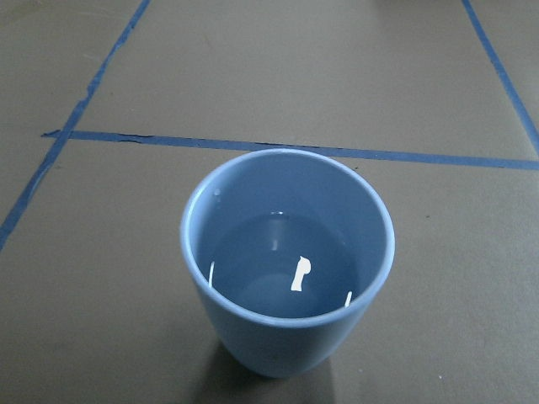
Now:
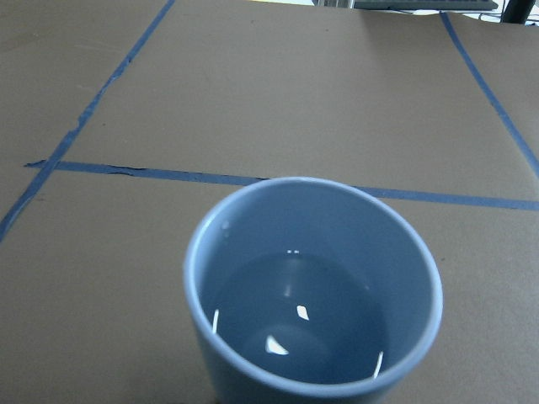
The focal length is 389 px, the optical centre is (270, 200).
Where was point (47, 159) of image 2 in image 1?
[61, 129]
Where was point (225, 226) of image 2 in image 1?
[217, 193]
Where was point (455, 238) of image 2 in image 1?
[441, 197]
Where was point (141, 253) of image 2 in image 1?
[151, 215]
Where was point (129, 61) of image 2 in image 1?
[132, 27]
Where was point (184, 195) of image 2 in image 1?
[189, 161]
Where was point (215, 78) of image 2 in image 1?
[216, 43]
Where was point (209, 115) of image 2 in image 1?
[211, 81]
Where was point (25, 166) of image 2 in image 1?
[42, 136]
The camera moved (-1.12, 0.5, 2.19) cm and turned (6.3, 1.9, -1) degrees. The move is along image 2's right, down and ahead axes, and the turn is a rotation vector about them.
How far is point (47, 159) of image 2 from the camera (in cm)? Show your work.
Same point in image 1: (61, 129)
Lens distortion: small
With the camera's turn undone = (61, 129) rotated by (-6.3, -1.9, 1) degrees = (48, 168)
Disparity in y = 168 - 159 = 9 px, too small to triangulate
Estimated depth ≈ 30.7 cm
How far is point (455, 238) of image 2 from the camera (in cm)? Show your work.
Same point in image 1: (441, 197)
Lens distortion: small
With the camera's turn undone = (441, 197) rotated by (-6.3, -1.9, 1) degrees = (426, 243)
Disparity in x = 426 - 455 = -29 px
Pixels from centre = 426 - 270 = 156 px
Depth = (focal length · move right - pixels from centre · move ahead) / disparity = (389 · (-1.12) - 156 · 2.19) / (-29) = (-435.68 - 341.64) / (-29) = -777.32 / (-29) = 26.8 cm
